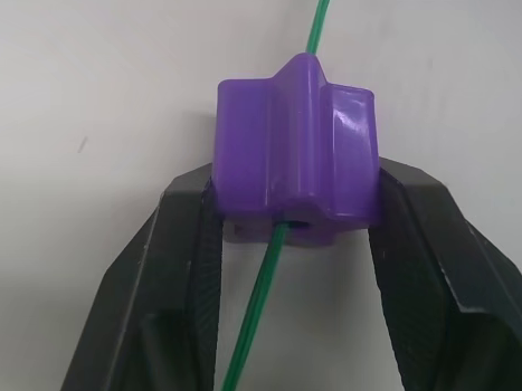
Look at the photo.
Would a 1.7 cm slot accommodate the purple block near column 294, row 143 widthwise?
No

In this picture, how far from the camera is the purple block near column 294, row 143? Give it in centimeters.
7.9 cm

